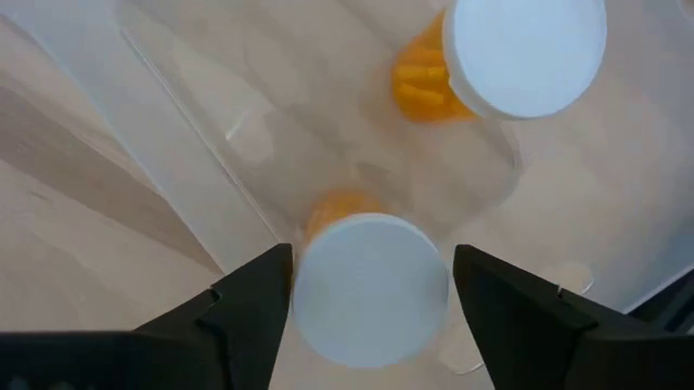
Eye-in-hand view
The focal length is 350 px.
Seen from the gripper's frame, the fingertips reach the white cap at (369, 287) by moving 4 millimeters to the left, 2 millimeters down and 13 millimeters back.
